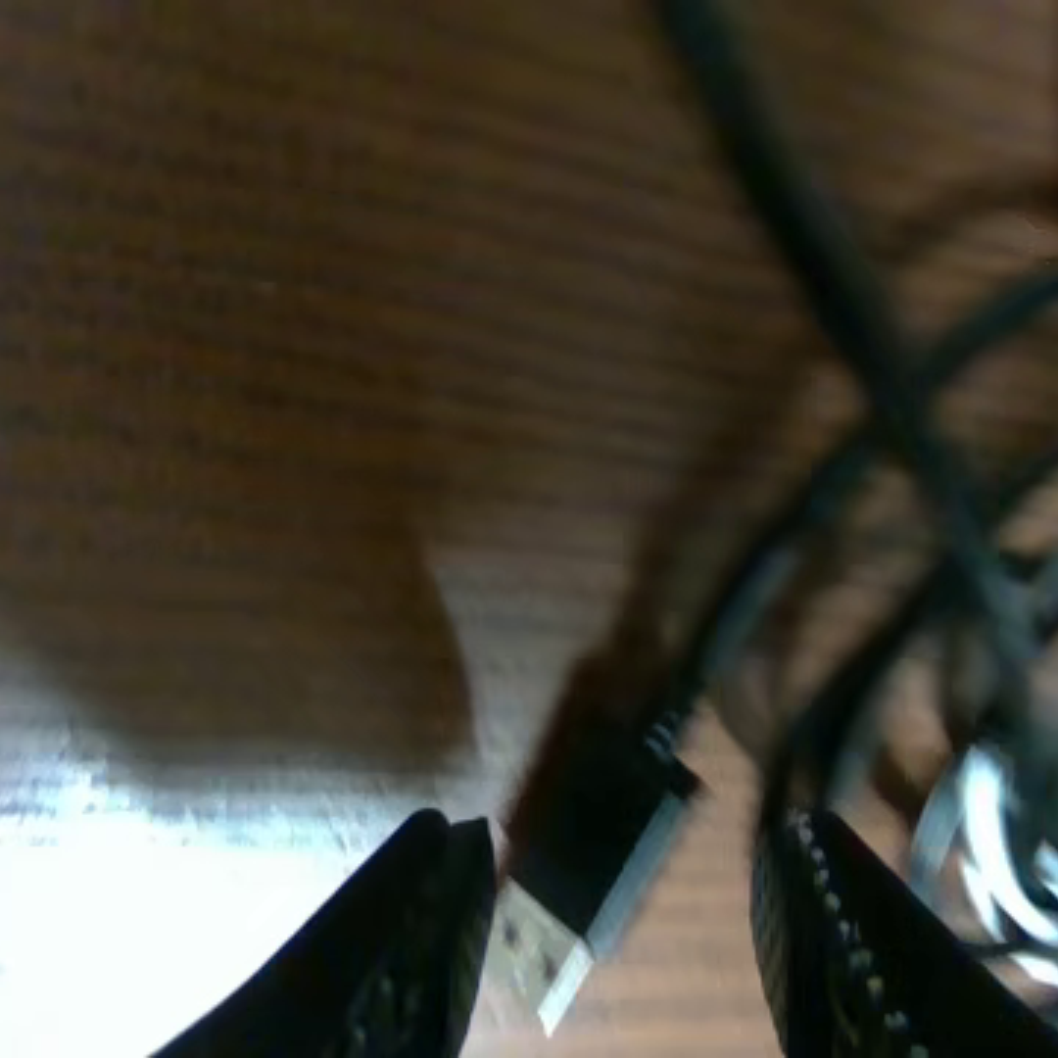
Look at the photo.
Find the true width of the black USB plug near (612, 794).
1.5 cm
What distance is the black USB plug near (612, 794) from the camera at?
[A] 10.6 cm
[B] 19.6 cm
A
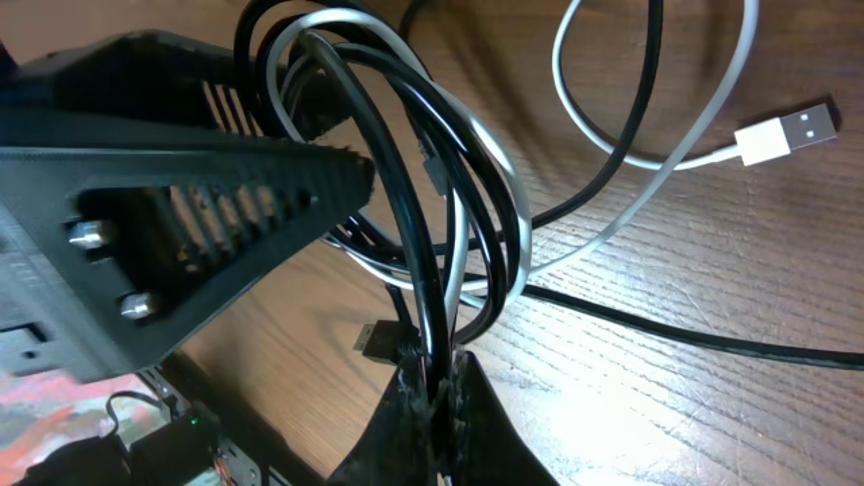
Find the true width of the small white connector.
[A] 2.6 cm
[B] 1.3 cm
[C] 5.3 cm
B
What distance is the small white connector from the camera at?
[A] 38.8 cm
[B] 24.4 cm
[C] 15.4 cm
C
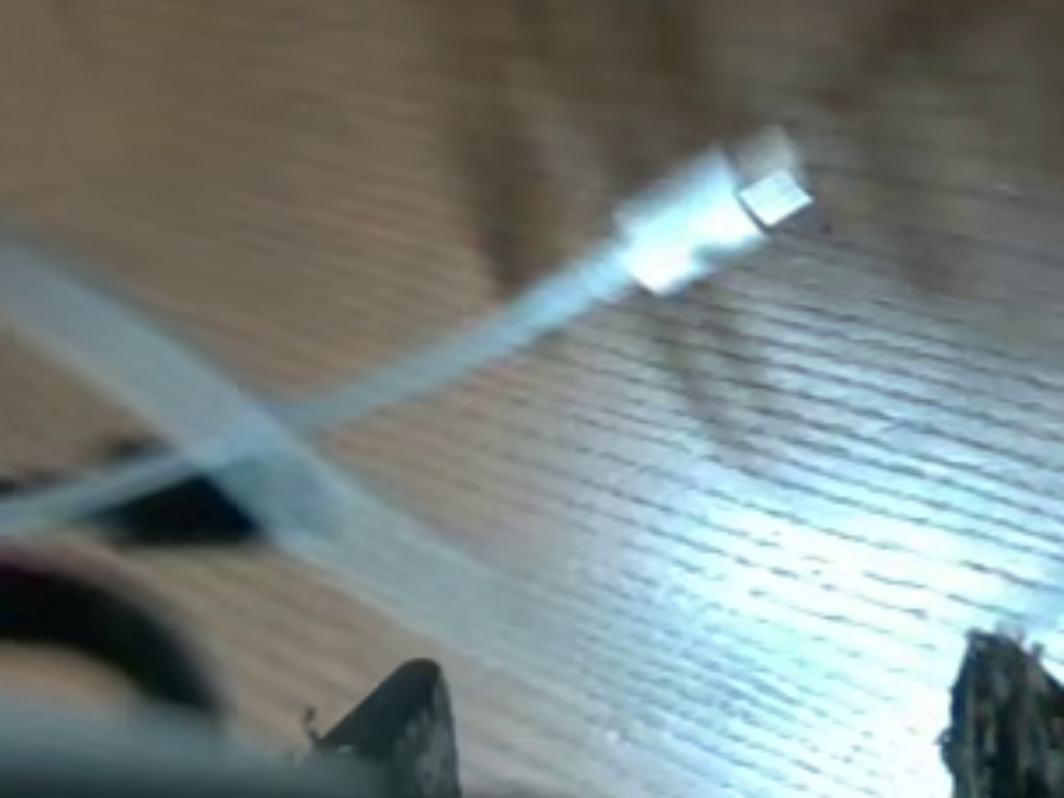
What distance is the small white connector from the camera at?
[A] 17.8 cm
[B] 38.9 cm
[C] 12.0 cm
[D] 26.3 cm
A
